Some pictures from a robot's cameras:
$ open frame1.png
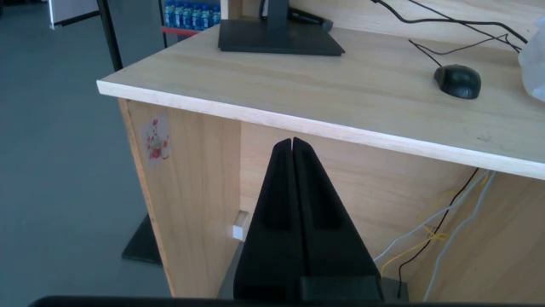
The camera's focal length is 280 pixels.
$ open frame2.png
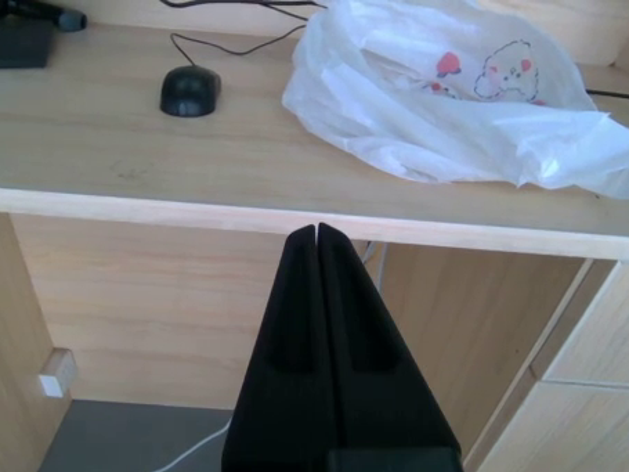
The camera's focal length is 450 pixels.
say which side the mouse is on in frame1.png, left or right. right
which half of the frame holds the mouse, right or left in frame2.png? left
